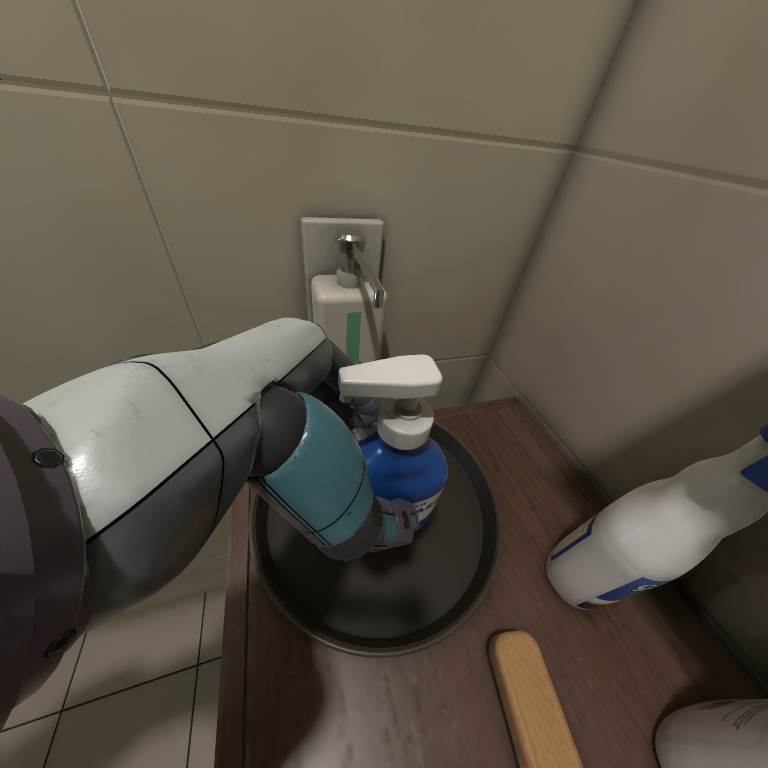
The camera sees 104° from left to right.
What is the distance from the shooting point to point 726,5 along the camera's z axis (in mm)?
223

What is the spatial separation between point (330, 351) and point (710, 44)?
1.259 ft

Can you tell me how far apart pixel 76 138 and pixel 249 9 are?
6.46 inches

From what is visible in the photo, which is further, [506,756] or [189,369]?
[506,756]

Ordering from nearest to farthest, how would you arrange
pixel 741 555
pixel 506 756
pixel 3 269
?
pixel 506 756 < pixel 741 555 < pixel 3 269

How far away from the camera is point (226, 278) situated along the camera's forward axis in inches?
13.15

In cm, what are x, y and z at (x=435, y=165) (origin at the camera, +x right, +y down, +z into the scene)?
(5.4, -23.1, 31.7)

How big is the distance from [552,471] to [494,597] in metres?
0.18

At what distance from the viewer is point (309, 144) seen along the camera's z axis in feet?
0.91

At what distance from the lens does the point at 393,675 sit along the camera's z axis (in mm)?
234

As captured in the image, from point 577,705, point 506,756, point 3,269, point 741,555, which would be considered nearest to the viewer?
point 506,756

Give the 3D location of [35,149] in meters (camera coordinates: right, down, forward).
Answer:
(-0.269, -0.181, 0.232)

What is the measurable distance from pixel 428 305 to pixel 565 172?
0.727ft

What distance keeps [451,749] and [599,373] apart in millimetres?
366

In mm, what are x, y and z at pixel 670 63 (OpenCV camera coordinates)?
(246, -275, 257)

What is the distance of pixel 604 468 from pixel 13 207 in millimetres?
634

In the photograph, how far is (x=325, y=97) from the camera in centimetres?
25.8

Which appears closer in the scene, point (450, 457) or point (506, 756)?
point (506, 756)

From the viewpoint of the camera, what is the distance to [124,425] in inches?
2.37

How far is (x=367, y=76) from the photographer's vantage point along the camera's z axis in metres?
0.26

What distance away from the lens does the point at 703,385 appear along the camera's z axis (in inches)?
10.33

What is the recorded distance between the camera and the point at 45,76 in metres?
0.21

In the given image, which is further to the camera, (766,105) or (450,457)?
(450,457)
